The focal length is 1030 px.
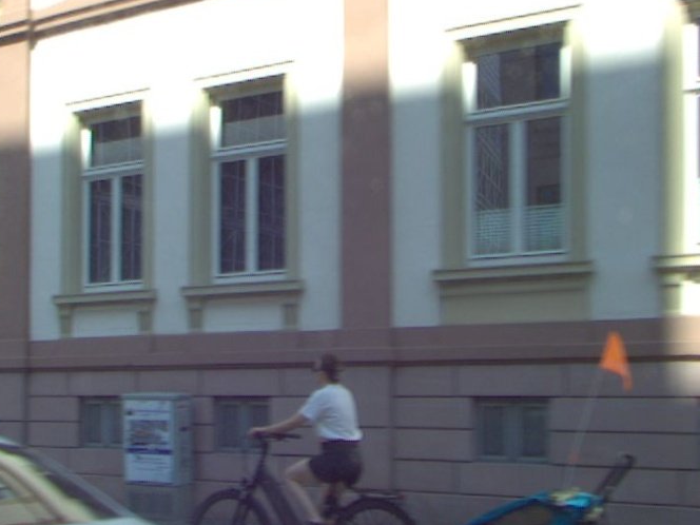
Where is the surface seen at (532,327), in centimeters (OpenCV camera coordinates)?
(168, 60, 989)

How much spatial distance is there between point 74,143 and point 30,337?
2.39 meters

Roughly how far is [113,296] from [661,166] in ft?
20.1

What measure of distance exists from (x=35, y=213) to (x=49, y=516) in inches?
372

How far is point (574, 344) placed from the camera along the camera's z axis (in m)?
9.69

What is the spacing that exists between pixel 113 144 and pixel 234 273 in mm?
2455

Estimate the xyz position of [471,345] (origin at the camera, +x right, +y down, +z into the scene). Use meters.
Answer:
(1.15, 0.78, 10.13)

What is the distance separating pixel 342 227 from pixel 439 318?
4.67 feet

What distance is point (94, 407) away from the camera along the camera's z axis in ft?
40.0

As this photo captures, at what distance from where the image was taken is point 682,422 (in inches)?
363

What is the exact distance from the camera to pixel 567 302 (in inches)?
387

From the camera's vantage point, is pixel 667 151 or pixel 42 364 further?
pixel 42 364

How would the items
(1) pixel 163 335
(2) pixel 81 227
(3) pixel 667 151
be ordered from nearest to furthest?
(3) pixel 667 151 → (1) pixel 163 335 → (2) pixel 81 227

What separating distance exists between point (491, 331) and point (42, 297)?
5815mm

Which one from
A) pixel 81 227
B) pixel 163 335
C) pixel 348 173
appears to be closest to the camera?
pixel 348 173

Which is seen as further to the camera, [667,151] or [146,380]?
[146,380]

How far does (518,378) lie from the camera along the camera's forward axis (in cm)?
988

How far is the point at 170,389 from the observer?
11623 mm

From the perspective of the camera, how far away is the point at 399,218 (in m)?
10.7

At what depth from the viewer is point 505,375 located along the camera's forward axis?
391 inches

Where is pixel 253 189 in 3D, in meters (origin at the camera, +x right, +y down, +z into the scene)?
(-1.10, -0.78, 11.65)

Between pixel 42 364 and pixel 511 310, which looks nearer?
pixel 511 310

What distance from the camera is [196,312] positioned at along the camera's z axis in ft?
37.9
